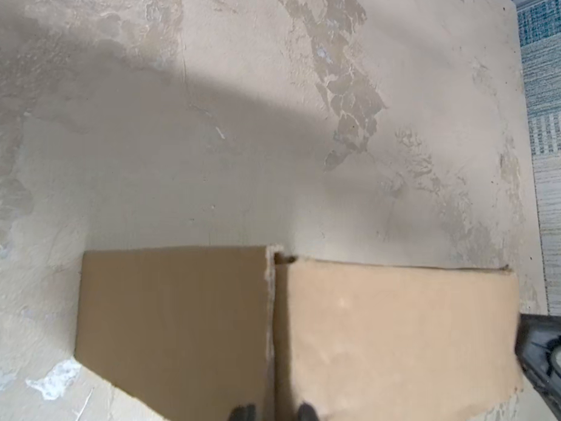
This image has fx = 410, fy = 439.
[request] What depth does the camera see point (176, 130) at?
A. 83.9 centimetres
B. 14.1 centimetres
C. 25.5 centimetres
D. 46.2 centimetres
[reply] C. 25.5 centimetres
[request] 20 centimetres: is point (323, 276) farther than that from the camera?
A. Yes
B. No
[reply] B. No
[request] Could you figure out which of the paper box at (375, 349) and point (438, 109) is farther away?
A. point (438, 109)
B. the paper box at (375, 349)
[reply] A. point (438, 109)
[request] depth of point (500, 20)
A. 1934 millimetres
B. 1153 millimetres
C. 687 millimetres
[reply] C. 687 millimetres
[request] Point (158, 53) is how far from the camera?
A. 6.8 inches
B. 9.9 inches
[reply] B. 9.9 inches
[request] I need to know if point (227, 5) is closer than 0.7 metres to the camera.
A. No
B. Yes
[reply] B. Yes
